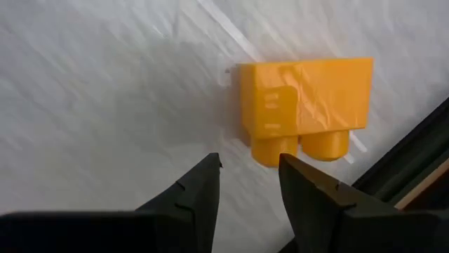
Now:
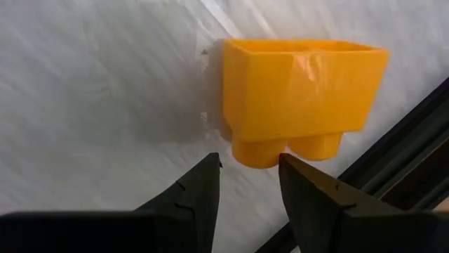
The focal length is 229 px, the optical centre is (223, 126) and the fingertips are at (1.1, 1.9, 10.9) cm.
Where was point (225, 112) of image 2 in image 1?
[243, 120]
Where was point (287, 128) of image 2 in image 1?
[294, 126]
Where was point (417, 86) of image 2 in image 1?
[424, 95]
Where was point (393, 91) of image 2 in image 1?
[400, 102]
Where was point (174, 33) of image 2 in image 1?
[203, 58]
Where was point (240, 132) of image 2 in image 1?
[254, 133]
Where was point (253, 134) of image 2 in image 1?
[262, 131]
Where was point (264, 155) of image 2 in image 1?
[276, 153]
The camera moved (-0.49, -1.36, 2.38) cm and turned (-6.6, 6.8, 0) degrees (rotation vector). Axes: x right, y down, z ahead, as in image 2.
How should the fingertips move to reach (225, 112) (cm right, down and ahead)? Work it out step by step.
Match in image 1: (243, 120)
Lens distortion: small
Corrected for the turn = (243, 120) rotated by (6.6, -6.8, 0) degrees = (216, 93)
Shift in y = 93 − 112 = -19 px
Pixels from centre = 93 − 126 = -33 px
Depth = (focal length × move down − pixels from centre × move ahead) ÷ shift = (229 × (-1.36) − (-33) × 2.38) ÷ (-19) = (-311.44 − (-78.54)) ÷ (-19) = -232.9 ÷ (-19) = 12.3 cm
Right of the camera = (x − centre x) × depth ÷ focal length = (225 − 223) × 12.3 ÷ 229 = 0.1 cm
Down from the camera = (y − centre y) × depth ÷ focal length = (112 − 126) × 12.3 ÷ 229 = -0.8 cm
Offset = (right, down, depth) − fingertips = (0.1, -0.8, 12.3) − (1.1, 1.9, 10.9) = (-1.0, -2.7, 1.4) cm
Is that point where the fingertips would close? no
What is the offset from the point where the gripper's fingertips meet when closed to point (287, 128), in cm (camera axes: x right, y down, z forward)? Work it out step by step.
Match in image 1: (294, 126)
Lens distortion: small
Corrected for the turn = (294, 126) rotated by (6.6, -6.8, 0) degrees = (265, 100)
Shift in y = 100 − 128 = -28 px
Pixels from centre = 100 − 126 = -26 px
Depth = (focal length × move down − pixels from centre × move ahead) ÷ shift = (229 × (-1.36) − (-26) × 2.38) ÷ (-28) = (-311.44 − (-61.88)) ÷ (-28) = -249.56 ÷ (-28) = 8.9 cm
Right of the camera = (x − centre x) × depth ÷ focal length = (287 − 223) × 8.9 ÷ 229 = 2.5 cm
Down from the camera = (y − centre y) × depth ÷ focal length = (128 − 126) × 8.9 ÷ 229 = 0.1 cm
Offset = (right, down, depth) − fingertips = (2.5, 0.1, 8.9) − (1.1, 1.9, 10.9) = (1.4, -1.8, -2.0) cm
Is that point where the fingertips would close? no
